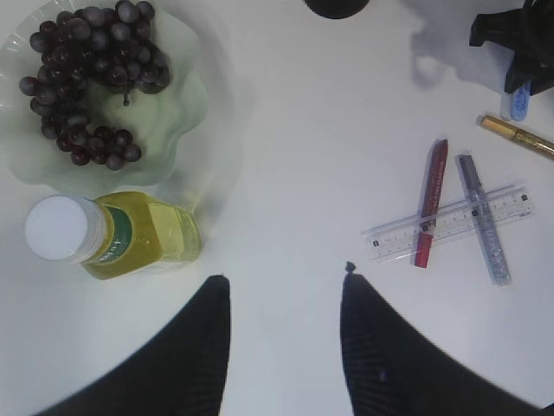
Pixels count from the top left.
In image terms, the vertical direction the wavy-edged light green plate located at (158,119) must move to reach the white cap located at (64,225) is down.
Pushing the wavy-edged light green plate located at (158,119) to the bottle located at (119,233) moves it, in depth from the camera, closer
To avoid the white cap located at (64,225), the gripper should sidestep right.
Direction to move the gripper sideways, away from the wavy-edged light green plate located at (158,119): right.
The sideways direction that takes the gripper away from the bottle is right.
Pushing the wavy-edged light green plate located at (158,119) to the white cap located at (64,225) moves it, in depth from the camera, closer
